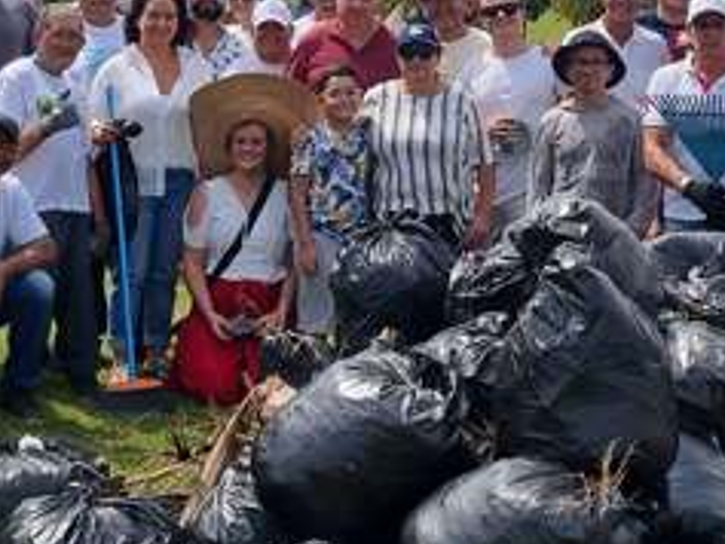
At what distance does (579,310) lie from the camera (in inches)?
174

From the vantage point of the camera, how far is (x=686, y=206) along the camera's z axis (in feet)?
23.8

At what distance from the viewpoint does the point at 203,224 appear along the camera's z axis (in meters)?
7.71

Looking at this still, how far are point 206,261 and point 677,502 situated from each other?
11.9 ft

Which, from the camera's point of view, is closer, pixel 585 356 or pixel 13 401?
pixel 585 356

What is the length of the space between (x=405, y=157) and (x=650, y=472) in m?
3.01

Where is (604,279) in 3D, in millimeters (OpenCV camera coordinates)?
(602, 19, 4499)

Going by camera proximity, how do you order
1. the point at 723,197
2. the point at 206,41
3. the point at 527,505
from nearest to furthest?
the point at 527,505 → the point at 723,197 → the point at 206,41

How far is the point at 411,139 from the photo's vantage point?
7.15 metres

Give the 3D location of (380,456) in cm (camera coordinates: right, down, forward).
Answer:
(5, 46, 448)

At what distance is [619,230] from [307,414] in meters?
1.13

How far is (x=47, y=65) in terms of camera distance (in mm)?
8087

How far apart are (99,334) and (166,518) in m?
3.96

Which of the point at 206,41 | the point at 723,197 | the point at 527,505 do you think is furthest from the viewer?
the point at 206,41

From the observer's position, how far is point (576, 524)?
13.3ft

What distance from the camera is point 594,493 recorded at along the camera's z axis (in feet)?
13.6

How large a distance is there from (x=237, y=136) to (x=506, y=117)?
1.14 metres

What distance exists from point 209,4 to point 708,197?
9.65 ft

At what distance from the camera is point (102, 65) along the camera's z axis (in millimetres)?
8168

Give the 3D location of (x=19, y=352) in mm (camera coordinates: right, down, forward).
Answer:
(-1381, 329, 7416)

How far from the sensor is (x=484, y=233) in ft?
23.8

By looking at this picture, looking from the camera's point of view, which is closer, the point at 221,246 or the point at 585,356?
the point at 585,356

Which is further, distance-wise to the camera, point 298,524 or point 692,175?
point 692,175
